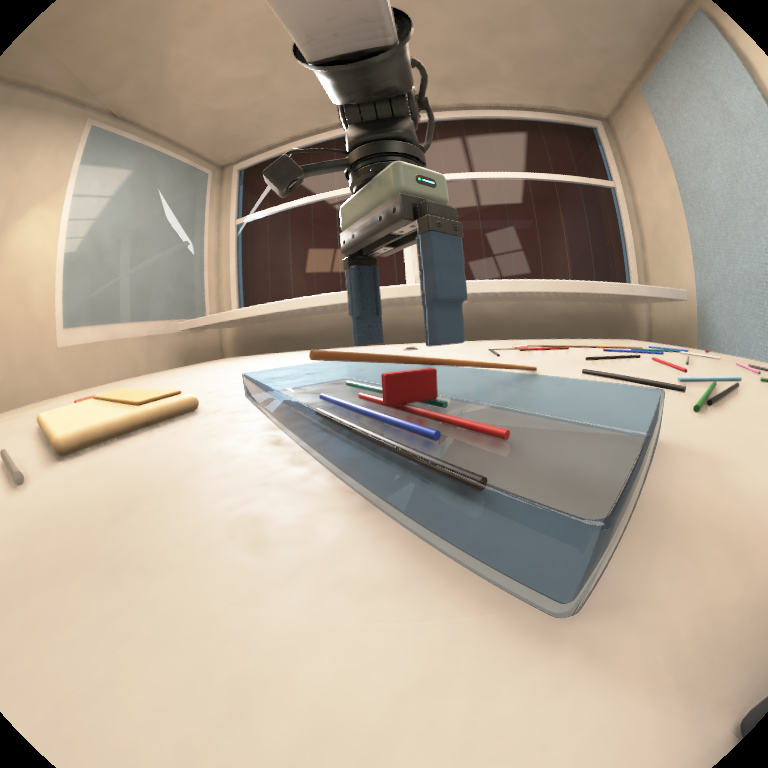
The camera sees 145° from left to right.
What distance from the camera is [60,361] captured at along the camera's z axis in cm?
99.7

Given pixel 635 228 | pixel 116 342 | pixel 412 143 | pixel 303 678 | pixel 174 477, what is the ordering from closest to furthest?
pixel 303 678 → pixel 174 477 → pixel 412 143 → pixel 116 342 → pixel 635 228

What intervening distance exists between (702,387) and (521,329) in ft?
5.90

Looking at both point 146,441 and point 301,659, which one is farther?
point 146,441

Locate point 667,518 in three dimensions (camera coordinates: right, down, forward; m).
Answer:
(0.116, 0.055, 0.077)

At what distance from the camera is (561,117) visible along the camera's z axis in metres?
1.41

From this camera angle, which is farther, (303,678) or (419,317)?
(419,317)

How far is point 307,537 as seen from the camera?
0.11m

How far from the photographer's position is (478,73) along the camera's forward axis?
1215mm

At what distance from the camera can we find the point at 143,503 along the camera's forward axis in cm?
12.1

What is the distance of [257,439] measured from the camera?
0.23 metres

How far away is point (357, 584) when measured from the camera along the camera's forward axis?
82 millimetres

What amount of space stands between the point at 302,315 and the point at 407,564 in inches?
81.23

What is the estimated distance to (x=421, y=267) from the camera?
18.5 centimetres

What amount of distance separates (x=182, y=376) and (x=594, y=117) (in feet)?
10.70

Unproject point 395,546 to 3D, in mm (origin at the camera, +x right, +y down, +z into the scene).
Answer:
(4, 59, 100)

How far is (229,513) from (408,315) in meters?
2.04

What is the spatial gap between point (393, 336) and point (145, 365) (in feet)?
5.87

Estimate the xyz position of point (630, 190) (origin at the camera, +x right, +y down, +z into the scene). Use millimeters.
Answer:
(1917, -1505, 1465)

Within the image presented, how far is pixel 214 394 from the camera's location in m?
0.44

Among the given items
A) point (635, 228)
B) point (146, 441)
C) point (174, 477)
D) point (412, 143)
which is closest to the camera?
point (174, 477)

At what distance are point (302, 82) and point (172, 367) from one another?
2.26 meters

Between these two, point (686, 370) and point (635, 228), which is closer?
point (686, 370)
